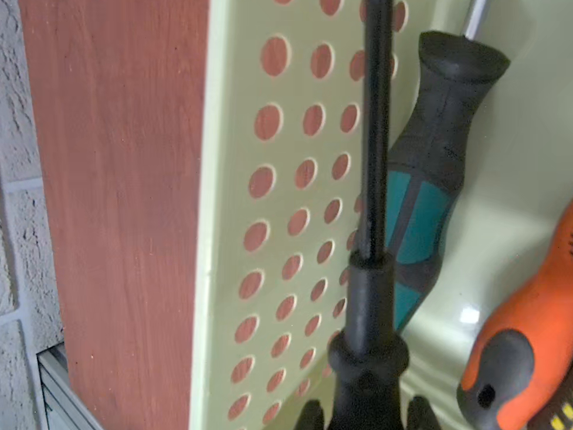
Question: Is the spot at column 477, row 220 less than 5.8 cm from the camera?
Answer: No

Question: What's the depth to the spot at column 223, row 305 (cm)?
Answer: 11.2 cm

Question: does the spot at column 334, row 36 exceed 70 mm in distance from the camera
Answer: Yes

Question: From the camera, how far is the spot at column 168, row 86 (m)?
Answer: 0.261 m

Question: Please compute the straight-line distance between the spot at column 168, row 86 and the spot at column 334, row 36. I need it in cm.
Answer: 18.3 cm

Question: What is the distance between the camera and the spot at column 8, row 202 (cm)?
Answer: 52.6 cm

